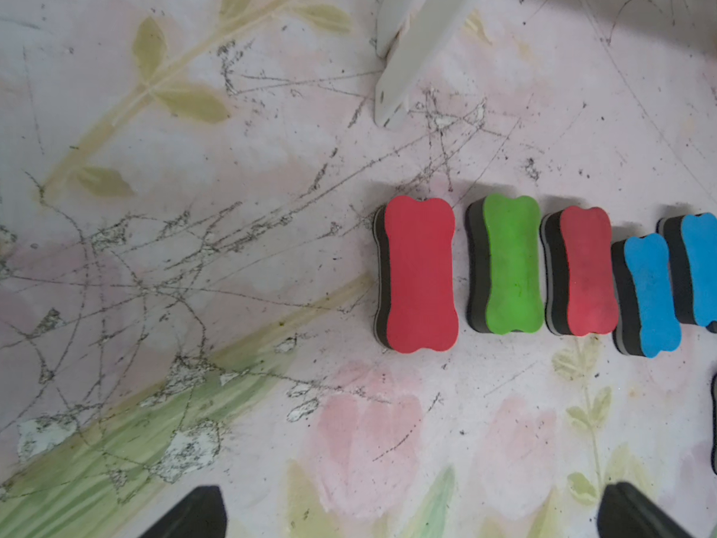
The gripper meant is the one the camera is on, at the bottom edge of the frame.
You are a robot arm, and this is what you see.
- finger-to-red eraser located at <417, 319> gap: 10 cm
